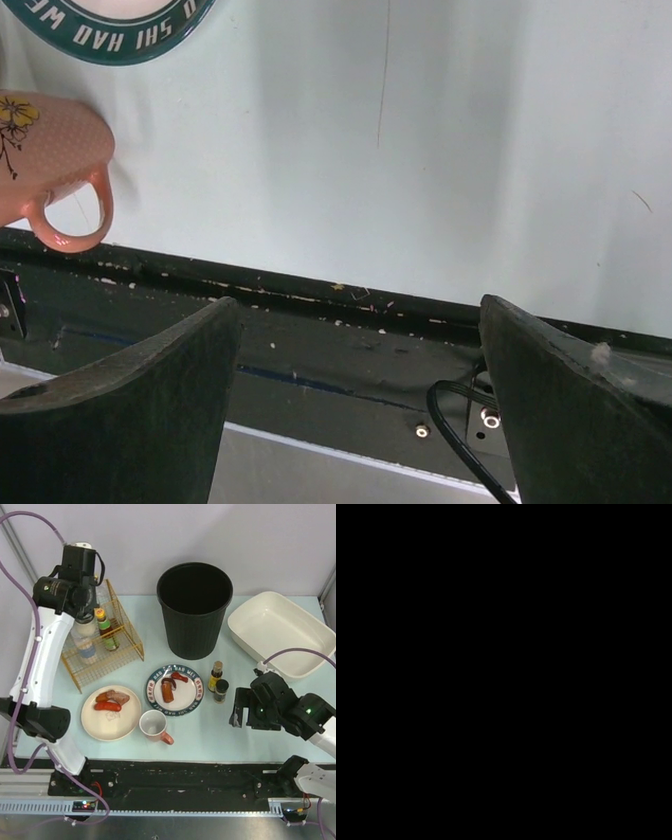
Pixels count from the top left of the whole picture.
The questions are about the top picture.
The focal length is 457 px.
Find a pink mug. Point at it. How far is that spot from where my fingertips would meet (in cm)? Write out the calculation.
Where the fingertips would meet: at (359, 304), depth: about 14.9 cm
Pink mug: at (8, 156), depth: about 24.5 cm
Forward = object depth - fingertip depth = 24.5 - 14.9 = 9.6 cm
Right of the fingertips: about -19.1 cm
Down from the fingertips: about -7.0 cm
Distance = sqrt(forward^2 + right^2 + down^2) = sqrt(9.6^2 + (-19.1)^2 + (-7.0)^2) = 22.5 cm
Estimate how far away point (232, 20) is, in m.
0.270
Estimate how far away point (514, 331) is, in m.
0.118
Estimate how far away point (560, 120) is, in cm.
23.9
